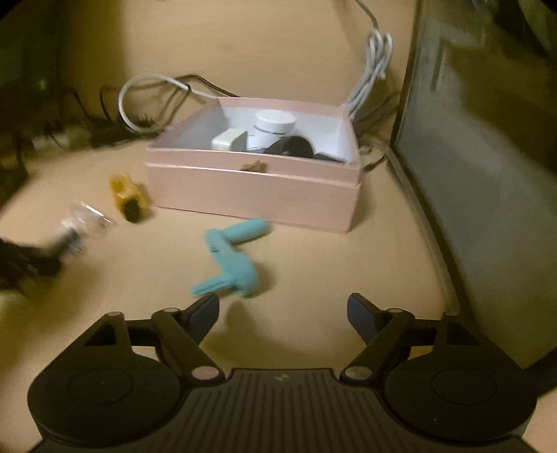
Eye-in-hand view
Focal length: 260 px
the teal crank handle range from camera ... 19.6 centimeters
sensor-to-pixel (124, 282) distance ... 19.0 centimeters
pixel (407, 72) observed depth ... 26.8 centimeters
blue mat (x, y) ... blue mat not visible
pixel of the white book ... not visible
